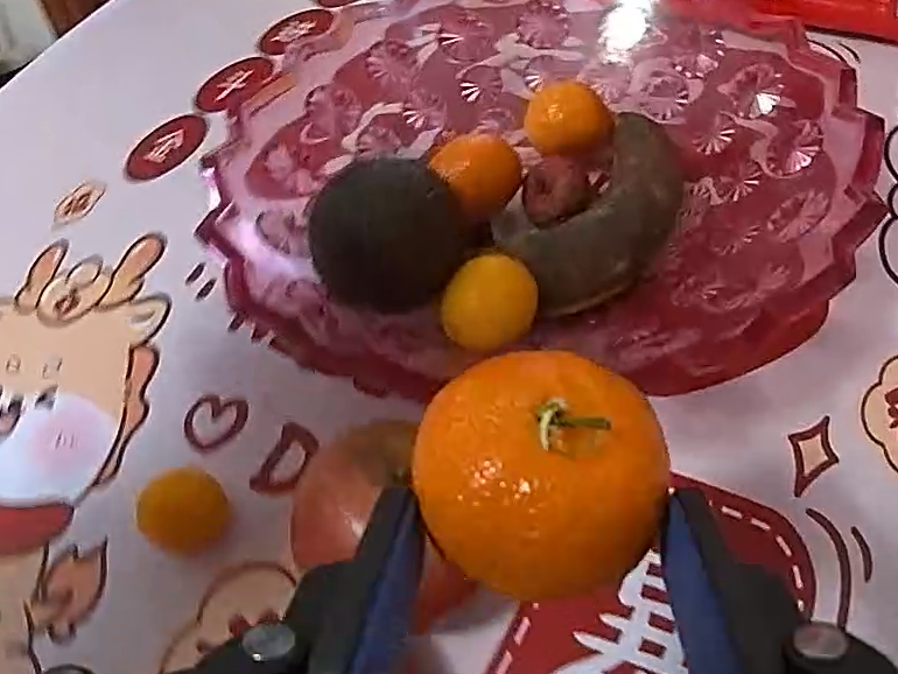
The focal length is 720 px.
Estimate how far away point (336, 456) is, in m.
0.20
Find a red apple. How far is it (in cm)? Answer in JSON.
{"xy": [342, 508], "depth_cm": 19.3}
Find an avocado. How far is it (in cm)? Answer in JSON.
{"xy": [385, 237], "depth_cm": 23.4}
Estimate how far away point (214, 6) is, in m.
0.52
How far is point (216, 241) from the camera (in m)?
0.24
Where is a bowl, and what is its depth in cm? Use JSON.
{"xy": [785, 205], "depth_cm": 27.3}
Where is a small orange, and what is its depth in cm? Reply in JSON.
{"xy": [181, 508], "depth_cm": 22.7}
